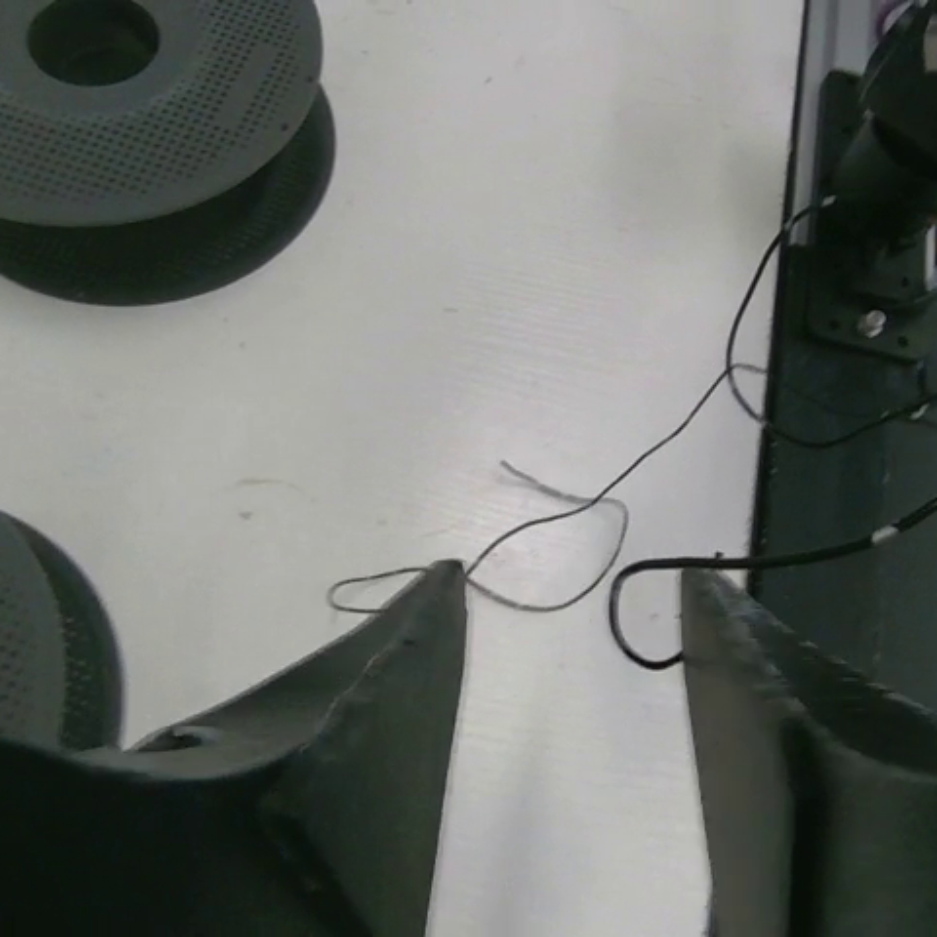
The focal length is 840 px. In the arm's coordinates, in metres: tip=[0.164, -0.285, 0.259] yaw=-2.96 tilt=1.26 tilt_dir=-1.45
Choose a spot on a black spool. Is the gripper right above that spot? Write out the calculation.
Black spool: at (108, 127)
Going straight down, the gripper lands at: (488, 734)
Gap right in the image: about -0.177 m
Gap up in the image: about 0.241 m
Image right, in the arm's axes = (cos(yaw), sin(yaw)) = (cos(-2.96), sin(-2.96)) = (-0.984, -0.181)
Image up, in the arm's axes = (-sin(yaw), cos(yaw)) = (0.181, -0.984)
Move = gap right * image right + gap up * image up = -0.177 * (-0.984, -0.181) + 0.241 * (0.181, -0.984) = (0.218, -0.205) m
Target = tip + move = (0.164, -0.285) + (0.218, -0.205) = (0.382, -0.490) m
Distance to move = sqrt(0.218^2 + (-0.205)^2) = 0.299 m
Lined up (within 0.02 m)? 0.299 >= 0.02, so no
